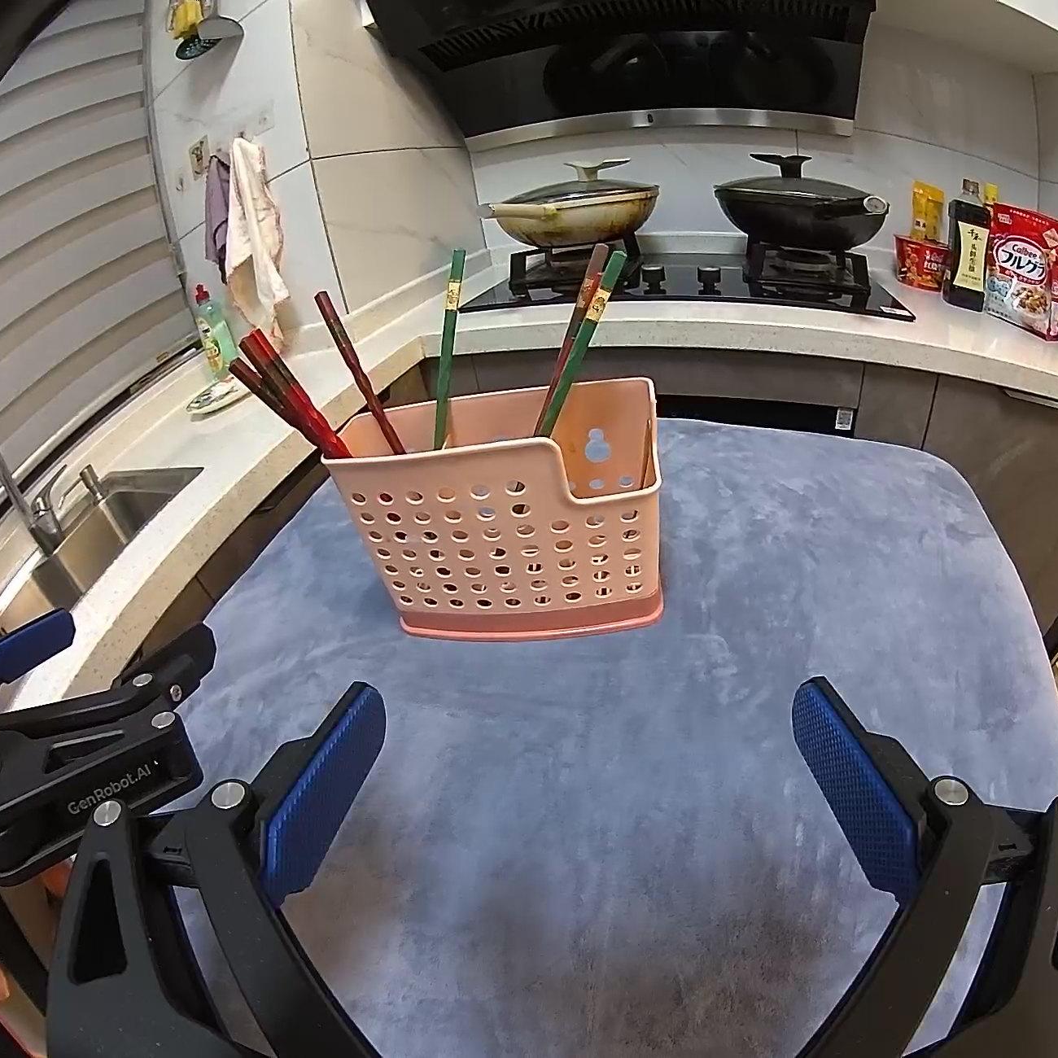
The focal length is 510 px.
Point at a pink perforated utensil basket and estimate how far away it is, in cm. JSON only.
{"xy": [502, 534], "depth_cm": 27.5}
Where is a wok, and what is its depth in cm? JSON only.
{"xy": [800, 211], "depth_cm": 60.9}
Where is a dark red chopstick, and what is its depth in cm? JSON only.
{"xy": [321, 299], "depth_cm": 24.7}
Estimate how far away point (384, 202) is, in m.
0.74
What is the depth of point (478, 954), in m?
0.18
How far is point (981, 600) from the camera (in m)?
0.30
